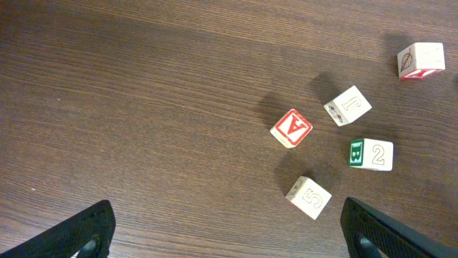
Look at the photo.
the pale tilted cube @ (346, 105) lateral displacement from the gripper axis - right 12.5 centimetres
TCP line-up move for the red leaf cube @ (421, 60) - right 21.2 centimetres, up 2.9 centimetres
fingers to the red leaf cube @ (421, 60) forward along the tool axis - 19.1 centimetres
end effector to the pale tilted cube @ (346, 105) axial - 16.2 centimetres
